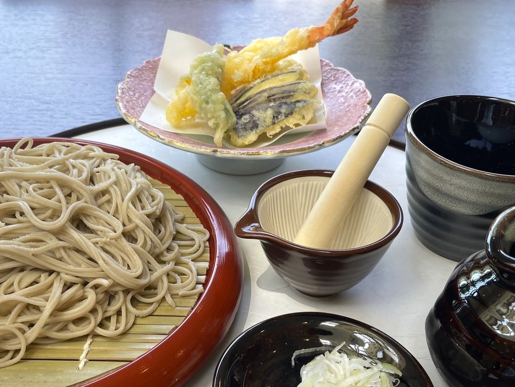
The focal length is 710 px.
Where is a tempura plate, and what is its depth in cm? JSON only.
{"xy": [335, 101], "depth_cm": 45.5}
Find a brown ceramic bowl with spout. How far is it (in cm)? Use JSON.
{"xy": [344, 249], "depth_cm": 32.4}
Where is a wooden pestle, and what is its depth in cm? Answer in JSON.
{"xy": [351, 173], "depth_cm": 35.4}
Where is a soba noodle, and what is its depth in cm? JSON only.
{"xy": [15, 257], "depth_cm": 32.5}
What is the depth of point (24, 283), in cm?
32.7
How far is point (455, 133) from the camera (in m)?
0.38
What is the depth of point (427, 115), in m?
0.38
